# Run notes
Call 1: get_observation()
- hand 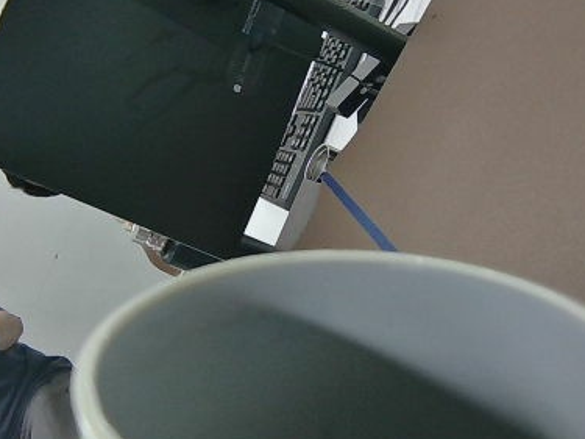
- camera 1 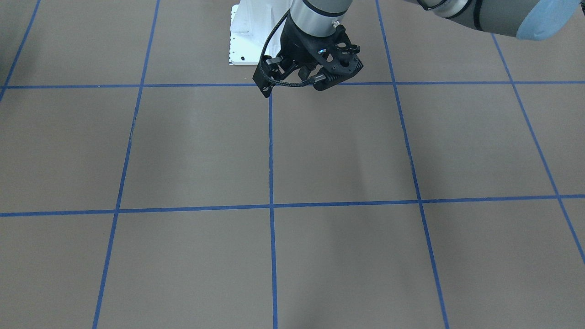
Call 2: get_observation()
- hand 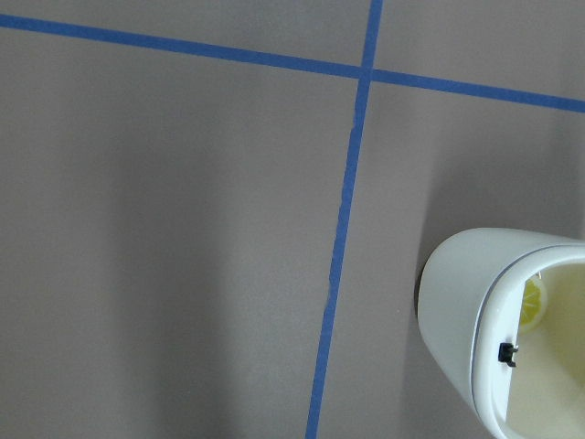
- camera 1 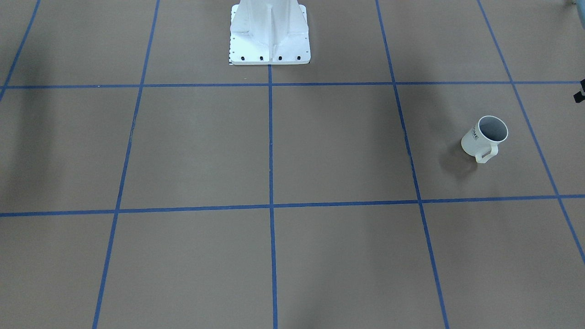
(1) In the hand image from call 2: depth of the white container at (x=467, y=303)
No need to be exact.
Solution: The distance from the camera to the white container at (x=467, y=303) is 0.27 meters.
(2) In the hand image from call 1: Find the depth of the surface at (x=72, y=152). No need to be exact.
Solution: The surface at (x=72, y=152) lies at roughly 0.71 meters from the camera.
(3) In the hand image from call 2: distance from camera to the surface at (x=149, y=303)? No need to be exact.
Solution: Looking through the camera, the surface at (x=149, y=303) is about 0.37 meters away.
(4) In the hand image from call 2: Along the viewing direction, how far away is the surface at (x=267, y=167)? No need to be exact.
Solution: From where the picture was taken, the surface at (x=267, y=167) is about 0.36 meters away.
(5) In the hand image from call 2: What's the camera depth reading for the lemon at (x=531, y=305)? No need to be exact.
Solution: The scene depth at the lemon at (x=531, y=305) is 0.37 meters.
